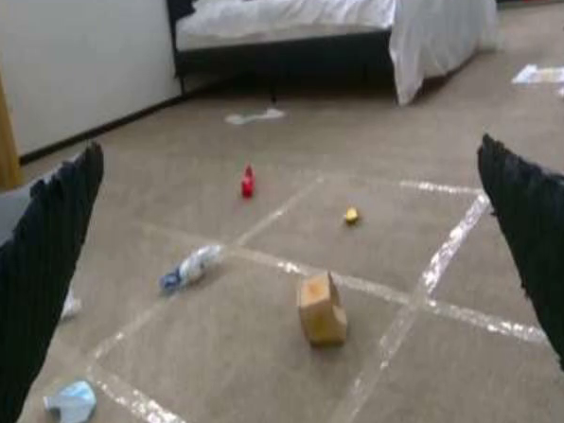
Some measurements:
Between the box at pixel (322, 309) and the surface at (391, 44), the object deeper in the scene is the surface at (391, 44).
For the surface at (369, 303) versus the surface at (47, 125), the deeper object is the surface at (47, 125).
As the crow flies, the box at pixel (322, 309) to the surface at (47, 125) is 8.4 feet.
From where the picture was taken, the surface at (325, 99) is about 9.9 feet away.
In camera coordinates, the surface at (527, 71) has a depth of 9.2 feet.
The surface at (90, 276) appears at a camera distance of 4.8 feet.
By my estimate, the surface at (352, 108) is 9.1 feet from the camera.
